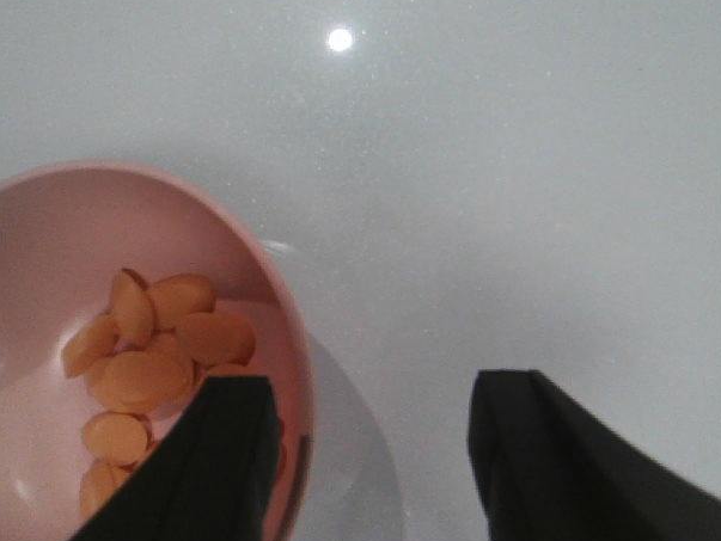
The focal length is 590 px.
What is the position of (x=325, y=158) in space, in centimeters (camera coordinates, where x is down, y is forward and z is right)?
(-4.1, 21.2, -1.3)

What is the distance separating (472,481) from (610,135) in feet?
0.40

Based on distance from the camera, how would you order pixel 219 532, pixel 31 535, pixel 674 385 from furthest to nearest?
pixel 31 535, pixel 674 385, pixel 219 532

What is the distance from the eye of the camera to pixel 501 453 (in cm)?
10.5

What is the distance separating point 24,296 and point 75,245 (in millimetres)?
21

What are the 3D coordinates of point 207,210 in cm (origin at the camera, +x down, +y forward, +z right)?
(-1.8, 17.9, -4.6)

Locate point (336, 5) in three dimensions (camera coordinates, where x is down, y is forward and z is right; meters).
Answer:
(-0.100, 0.222, -0.009)

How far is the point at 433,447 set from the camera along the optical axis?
0.19m

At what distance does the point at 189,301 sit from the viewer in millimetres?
198

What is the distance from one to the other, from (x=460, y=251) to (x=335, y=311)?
0.05 meters

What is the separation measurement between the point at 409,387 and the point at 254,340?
5.4cm

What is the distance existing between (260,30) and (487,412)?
0.570 ft

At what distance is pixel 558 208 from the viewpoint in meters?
0.20

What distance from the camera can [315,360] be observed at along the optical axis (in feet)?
0.66

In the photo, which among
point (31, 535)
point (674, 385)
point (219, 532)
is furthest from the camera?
point (31, 535)

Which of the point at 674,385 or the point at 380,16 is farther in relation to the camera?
the point at 380,16

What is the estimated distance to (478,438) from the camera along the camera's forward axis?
4.73 inches

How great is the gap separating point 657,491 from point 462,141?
0.474 ft

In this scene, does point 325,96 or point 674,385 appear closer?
point 674,385

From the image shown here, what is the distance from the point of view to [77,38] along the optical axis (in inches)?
9.34

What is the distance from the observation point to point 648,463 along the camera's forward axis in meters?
0.09

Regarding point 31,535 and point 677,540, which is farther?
point 31,535

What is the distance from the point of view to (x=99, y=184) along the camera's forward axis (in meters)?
0.17
